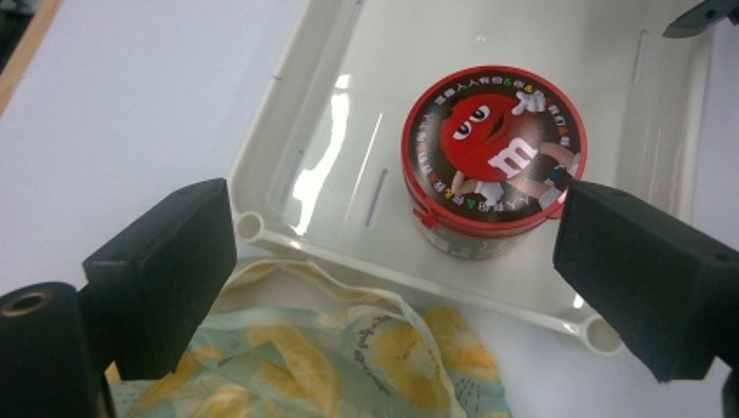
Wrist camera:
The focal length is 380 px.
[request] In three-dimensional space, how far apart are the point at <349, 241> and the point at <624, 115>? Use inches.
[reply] 6.6 in
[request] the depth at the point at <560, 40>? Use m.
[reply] 0.227 m
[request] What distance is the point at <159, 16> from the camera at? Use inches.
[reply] 11.9 in
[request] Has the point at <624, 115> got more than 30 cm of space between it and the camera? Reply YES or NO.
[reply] NO
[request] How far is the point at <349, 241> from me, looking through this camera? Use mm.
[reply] 215 mm
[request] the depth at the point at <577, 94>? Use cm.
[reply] 21.5 cm
